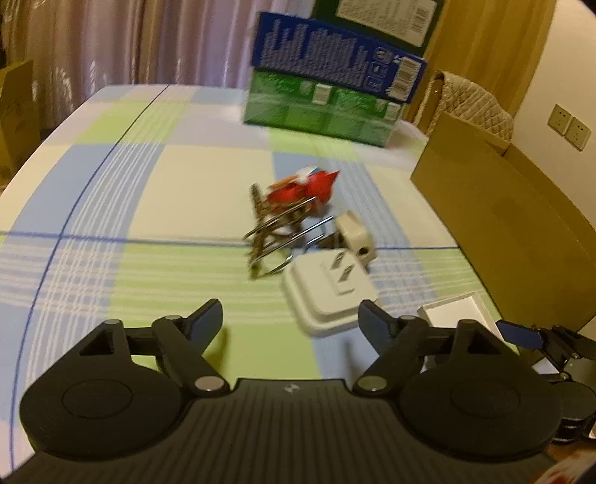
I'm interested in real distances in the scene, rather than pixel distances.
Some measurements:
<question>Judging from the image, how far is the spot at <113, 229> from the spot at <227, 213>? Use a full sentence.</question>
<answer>The spot at <113, 229> and the spot at <227, 213> are 113 mm apart.</answer>
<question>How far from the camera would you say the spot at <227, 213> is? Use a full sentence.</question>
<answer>The depth of the spot at <227, 213> is 268 mm.</answer>
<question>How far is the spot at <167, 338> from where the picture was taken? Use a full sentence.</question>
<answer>The image puts the spot at <167, 338> at a depth of 82 mm.</answer>
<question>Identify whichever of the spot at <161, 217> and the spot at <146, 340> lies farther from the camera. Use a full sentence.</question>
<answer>Of the spot at <161, 217> and the spot at <146, 340>, the camera is farther from the spot at <161, 217>.</answer>
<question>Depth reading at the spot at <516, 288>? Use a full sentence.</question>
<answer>The spot at <516, 288> is at a depth of 230 mm.</answer>
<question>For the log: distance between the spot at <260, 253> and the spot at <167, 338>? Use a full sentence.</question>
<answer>The 3D distance between the spot at <260, 253> and the spot at <167, 338> comes to 143 mm.</answer>
